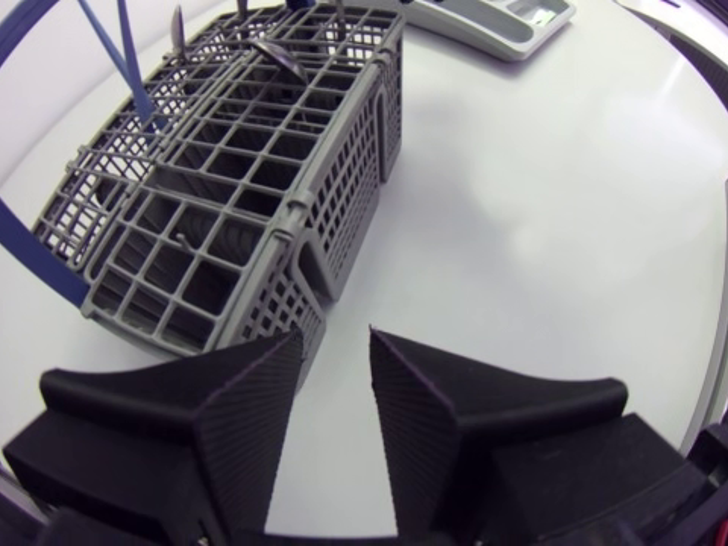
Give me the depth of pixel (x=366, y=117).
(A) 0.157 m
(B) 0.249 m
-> (A) 0.157 m
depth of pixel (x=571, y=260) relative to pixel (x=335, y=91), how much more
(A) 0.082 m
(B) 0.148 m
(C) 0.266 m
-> (A) 0.082 m
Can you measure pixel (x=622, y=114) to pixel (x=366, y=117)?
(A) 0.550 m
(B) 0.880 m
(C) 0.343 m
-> (C) 0.343 m
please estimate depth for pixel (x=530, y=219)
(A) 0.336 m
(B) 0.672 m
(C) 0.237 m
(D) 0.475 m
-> (C) 0.237 m
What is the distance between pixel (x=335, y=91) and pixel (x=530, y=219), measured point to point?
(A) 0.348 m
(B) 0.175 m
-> (B) 0.175 m
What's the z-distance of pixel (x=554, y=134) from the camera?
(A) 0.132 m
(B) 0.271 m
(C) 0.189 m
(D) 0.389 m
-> (B) 0.271 m
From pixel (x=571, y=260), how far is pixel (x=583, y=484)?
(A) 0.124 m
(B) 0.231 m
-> (B) 0.231 m
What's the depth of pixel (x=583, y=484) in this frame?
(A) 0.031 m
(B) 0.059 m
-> (A) 0.031 m
